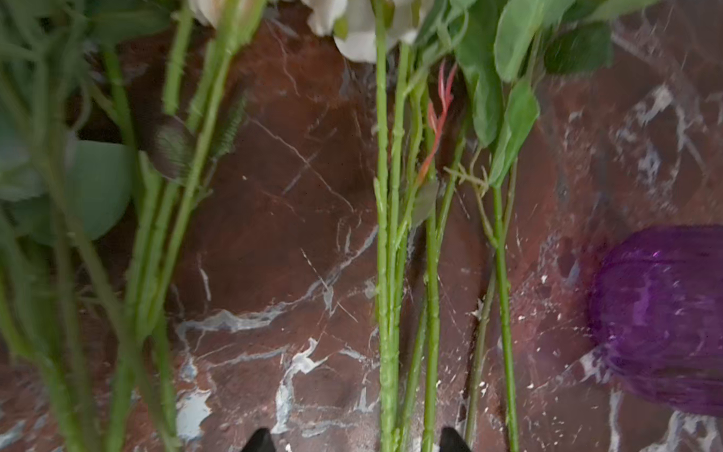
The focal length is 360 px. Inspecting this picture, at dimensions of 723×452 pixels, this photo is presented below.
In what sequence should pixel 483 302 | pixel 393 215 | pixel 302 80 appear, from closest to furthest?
1. pixel 393 215
2. pixel 302 80
3. pixel 483 302

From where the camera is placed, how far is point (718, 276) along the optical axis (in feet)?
0.597

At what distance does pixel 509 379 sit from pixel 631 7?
19.7cm

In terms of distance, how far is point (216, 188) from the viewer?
0.164 metres

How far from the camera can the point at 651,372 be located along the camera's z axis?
0.211 meters

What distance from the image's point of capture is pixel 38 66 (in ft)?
0.335

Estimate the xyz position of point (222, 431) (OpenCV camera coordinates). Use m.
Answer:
(-0.061, 0.084, 0.151)

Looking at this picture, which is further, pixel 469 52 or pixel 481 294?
pixel 481 294

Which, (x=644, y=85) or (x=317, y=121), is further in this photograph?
(x=644, y=85)

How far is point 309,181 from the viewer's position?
181 millimetres

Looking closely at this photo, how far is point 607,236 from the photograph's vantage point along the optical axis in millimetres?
254

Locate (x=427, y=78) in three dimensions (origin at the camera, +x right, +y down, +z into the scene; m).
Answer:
(0.033, -0.069, 0.186)

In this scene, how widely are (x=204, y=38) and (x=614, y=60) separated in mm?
289

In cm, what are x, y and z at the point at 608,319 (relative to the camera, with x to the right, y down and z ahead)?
(15.4, 5.5, 22.5)

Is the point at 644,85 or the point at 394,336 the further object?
the point at 644,85

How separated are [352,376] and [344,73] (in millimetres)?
147

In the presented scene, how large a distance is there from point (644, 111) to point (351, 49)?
0.835 feet

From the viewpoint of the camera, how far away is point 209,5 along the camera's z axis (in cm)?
13.9

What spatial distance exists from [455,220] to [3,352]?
0.686ft

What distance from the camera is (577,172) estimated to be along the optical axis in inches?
9.89

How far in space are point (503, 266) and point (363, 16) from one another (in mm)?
138

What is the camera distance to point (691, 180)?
298mm

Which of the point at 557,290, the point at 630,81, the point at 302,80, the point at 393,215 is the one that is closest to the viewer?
the point at 393,215
